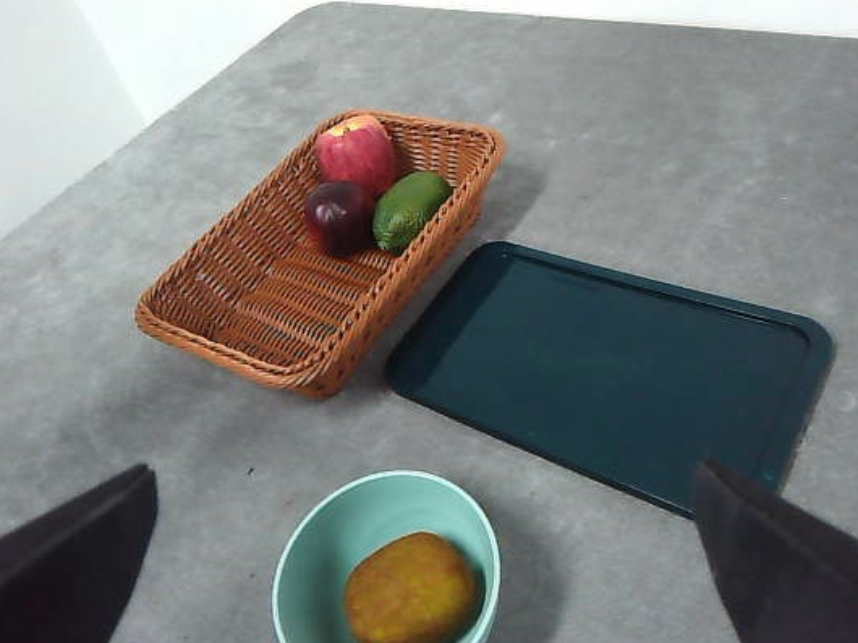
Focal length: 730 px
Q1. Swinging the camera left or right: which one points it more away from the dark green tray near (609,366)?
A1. left

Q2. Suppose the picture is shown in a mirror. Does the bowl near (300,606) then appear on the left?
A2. no

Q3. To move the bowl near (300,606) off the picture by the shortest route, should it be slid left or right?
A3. left

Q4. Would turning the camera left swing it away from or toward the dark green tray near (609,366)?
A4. away from

